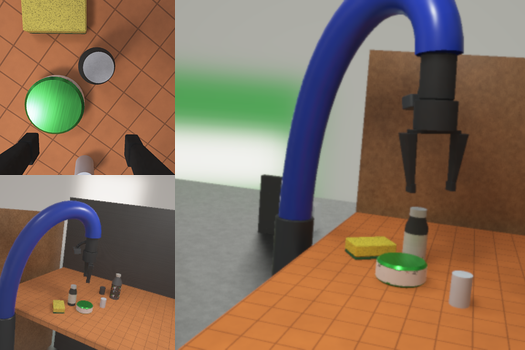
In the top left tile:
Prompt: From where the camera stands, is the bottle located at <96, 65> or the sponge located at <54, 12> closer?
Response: The bottle.

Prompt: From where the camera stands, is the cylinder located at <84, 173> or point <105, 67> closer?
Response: Point <105, 67>.

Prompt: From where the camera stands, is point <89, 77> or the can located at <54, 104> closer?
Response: Point <89, 77>.

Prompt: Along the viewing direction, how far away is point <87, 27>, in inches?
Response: About 10.7 in.

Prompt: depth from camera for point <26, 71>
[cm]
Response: About 28.3 cm.

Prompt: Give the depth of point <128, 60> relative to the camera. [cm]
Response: About 28.0 cm.

